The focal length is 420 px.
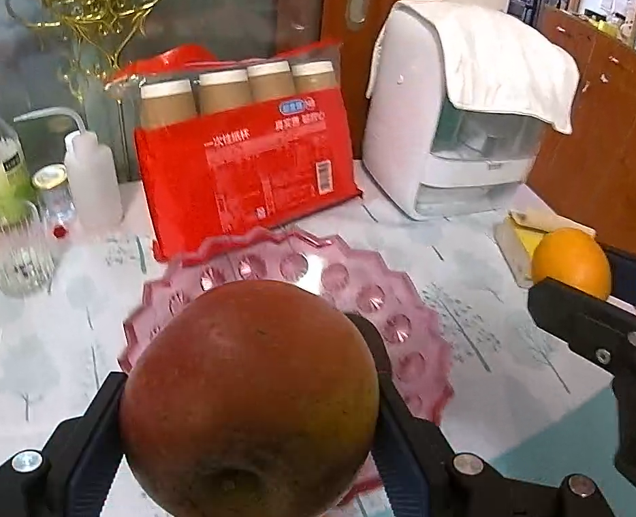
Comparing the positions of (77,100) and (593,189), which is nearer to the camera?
(77,100)

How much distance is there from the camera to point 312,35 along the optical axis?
0.566 metres

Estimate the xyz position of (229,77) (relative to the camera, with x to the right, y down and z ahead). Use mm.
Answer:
(-90, -200, 423)

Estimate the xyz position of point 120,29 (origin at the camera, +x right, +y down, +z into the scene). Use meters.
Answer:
(-0.244, -0.307, 0.446)

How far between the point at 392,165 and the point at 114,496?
1.698 ft

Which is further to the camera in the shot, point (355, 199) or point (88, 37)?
point (355, 199)

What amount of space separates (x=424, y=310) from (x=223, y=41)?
1.479 ft

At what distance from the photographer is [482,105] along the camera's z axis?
44.1cm

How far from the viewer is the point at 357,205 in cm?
60.0

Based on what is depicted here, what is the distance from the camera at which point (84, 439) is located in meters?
0.074

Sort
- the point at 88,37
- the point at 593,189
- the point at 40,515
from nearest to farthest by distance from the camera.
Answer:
the point at 40,515
the point at 88,37
the point at 593,189

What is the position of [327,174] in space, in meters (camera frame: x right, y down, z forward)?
(0.013, -0.107, 0.531)

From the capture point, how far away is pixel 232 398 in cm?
7.8

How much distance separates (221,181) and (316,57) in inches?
8.37

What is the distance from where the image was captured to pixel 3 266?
1.157 feet

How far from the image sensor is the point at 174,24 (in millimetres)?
480

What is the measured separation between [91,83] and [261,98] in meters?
0.260

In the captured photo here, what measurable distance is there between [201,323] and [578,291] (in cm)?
11.4

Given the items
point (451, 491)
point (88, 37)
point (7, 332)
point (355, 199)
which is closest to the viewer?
point (451, 491)

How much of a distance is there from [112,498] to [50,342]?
0.597ft

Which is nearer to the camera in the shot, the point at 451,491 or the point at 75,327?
the point at 451,491

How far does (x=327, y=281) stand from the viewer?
1.421 ft

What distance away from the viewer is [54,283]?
413mm
